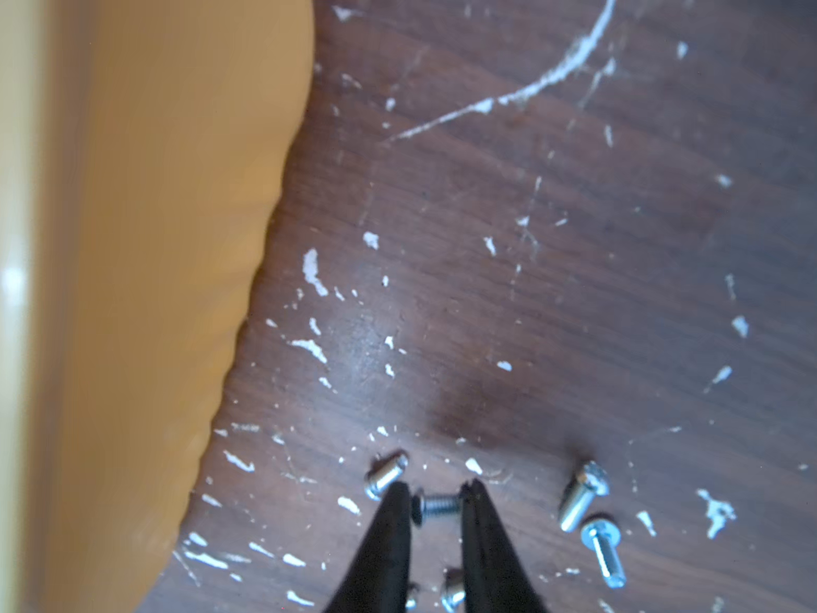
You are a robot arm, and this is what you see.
(1) In the camera's picture, would you move the gripper up or down to point at the screw at (x=602, y=536)? Answer in a sentence.
Solution: Move down in the image.
(2) Checking alignment with the screw at (x=602, y=536): does the arm go left or right? Tell me briefly.
Solution: Right, as far as I can tell.
(3) Given the gripper's current pointing direction, how far ahead of the fingertips is the screw at (x=602, y=536)? Tell me briefly.
Solution: About 0.3 inches, forward only.
